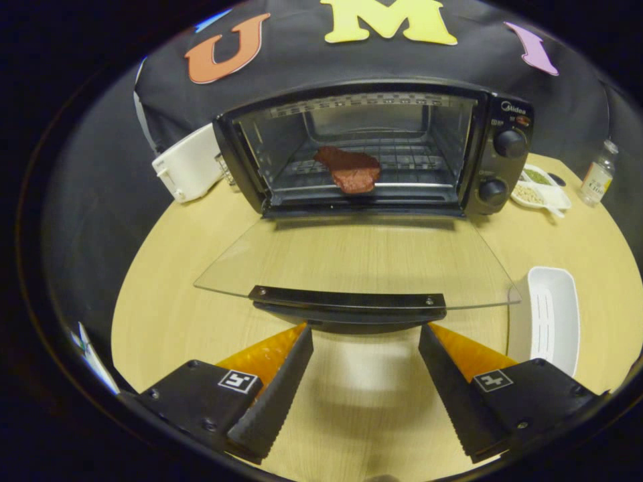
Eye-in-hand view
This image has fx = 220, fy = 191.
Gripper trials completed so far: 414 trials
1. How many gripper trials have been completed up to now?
So far, 414 trials have been completed.
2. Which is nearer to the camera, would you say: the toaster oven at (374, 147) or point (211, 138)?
The toaster oven at (374, 147)
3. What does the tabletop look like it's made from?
It looks like light-coloured wood or a wood-effect laminate.
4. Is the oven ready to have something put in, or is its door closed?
The door is open
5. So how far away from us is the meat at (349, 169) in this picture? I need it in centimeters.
Around 25 centimetres
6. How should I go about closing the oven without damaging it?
Lift the door gently by its black handle and avoid knocking the glass.
